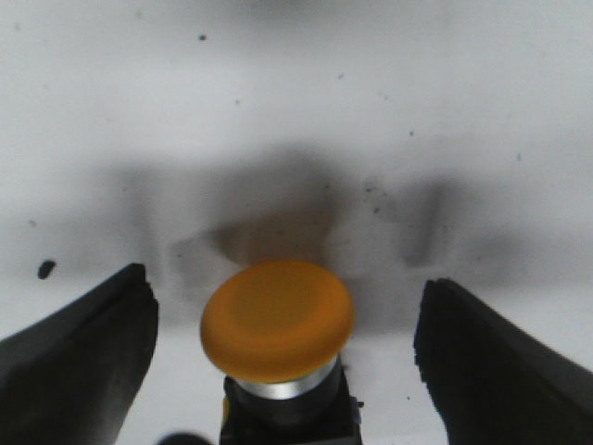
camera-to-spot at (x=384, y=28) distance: 105 millimeters.
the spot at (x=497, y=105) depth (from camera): 114 millimeters.
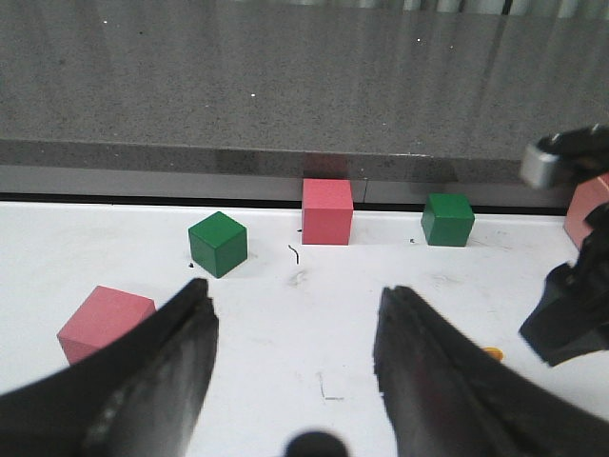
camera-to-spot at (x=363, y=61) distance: 821 millimeters.
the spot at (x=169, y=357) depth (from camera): 84 millimeters.
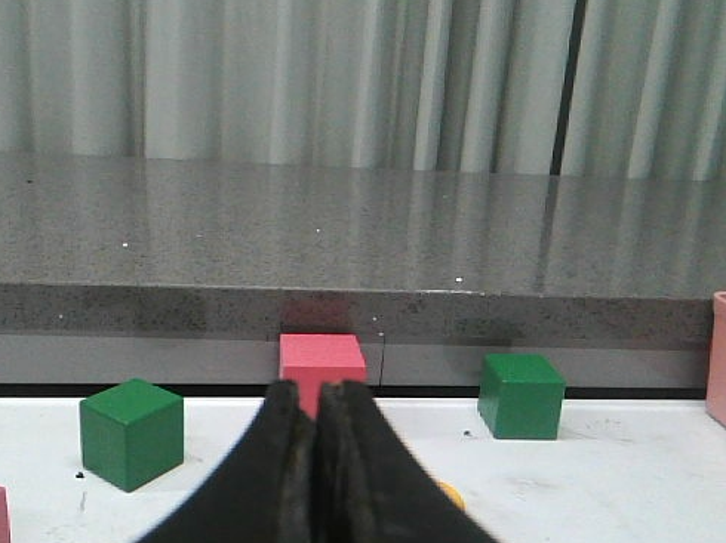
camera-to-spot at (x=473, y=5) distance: 1167 millimeters.
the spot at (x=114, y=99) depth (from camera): 1131 millimeters.
